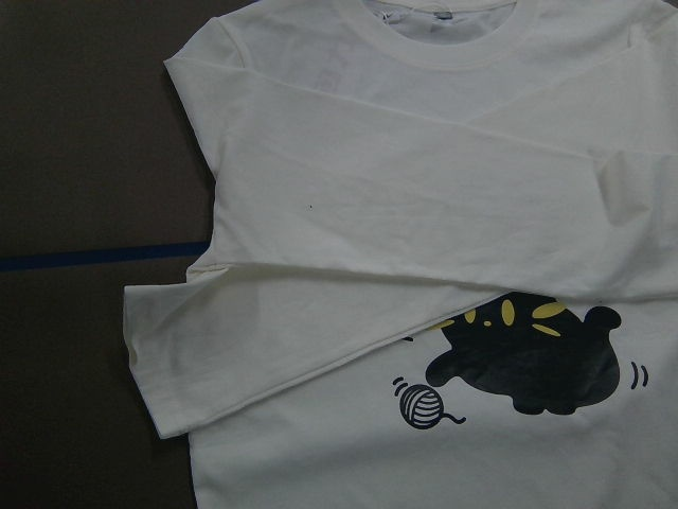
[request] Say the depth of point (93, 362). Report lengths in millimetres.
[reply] 334 millimetres
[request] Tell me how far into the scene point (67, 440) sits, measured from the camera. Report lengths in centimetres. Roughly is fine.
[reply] 32 centimetres
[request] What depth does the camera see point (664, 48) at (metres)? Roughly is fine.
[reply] 0.46 metres
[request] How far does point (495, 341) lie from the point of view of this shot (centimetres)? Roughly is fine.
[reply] 37 centimetres
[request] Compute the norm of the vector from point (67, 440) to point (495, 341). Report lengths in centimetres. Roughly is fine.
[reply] 30 centimetres
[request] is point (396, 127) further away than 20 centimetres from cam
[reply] yes
